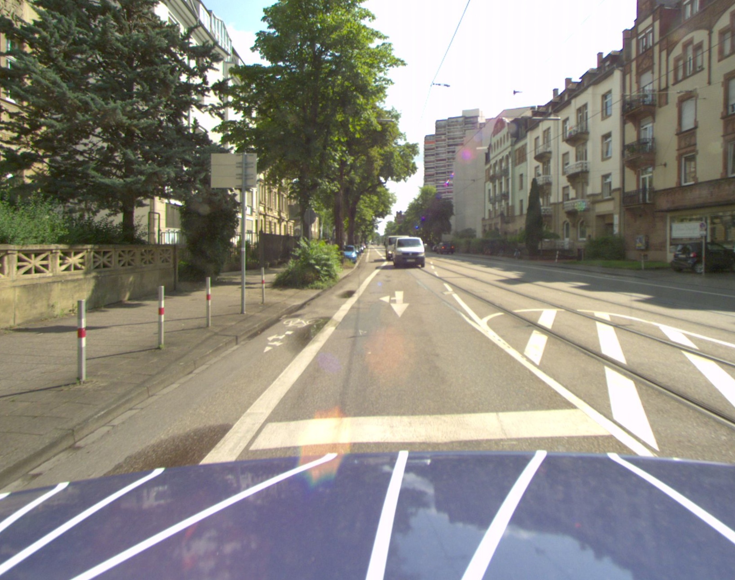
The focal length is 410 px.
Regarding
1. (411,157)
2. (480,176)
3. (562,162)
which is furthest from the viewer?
(480,176)

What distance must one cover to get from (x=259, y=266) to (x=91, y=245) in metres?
13.7

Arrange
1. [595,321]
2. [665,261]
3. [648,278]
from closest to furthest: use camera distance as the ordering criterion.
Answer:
[595,321]
[648,278]
[665,261]

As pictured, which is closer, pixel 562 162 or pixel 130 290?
pixel 130 290

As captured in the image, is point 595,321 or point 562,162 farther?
point 562,162

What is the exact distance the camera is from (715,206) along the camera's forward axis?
20719 mm

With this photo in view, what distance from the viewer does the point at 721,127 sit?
67.9 feet

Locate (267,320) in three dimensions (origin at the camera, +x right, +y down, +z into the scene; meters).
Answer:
(-2.13, 0.63, 9.37)

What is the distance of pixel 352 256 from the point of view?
31737mm

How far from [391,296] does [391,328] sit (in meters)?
5.05

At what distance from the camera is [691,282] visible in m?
16.6

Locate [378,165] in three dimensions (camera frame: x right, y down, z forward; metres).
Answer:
(0.90, -9.18, 29.15)

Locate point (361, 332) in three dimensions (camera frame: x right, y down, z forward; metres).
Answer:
(-0.07, 0.79, 8.15)

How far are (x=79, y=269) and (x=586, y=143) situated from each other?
39193 mm

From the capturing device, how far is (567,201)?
36528 millimetres

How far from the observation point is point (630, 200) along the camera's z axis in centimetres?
2917

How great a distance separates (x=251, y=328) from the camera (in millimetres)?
8372

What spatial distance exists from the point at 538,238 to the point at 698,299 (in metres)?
25.4

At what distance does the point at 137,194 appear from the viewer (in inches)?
372

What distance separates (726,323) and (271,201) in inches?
1830

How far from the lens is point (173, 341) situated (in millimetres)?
7287

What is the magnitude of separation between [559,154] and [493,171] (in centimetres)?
2268

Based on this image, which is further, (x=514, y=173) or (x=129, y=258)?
(x=514, y=173)
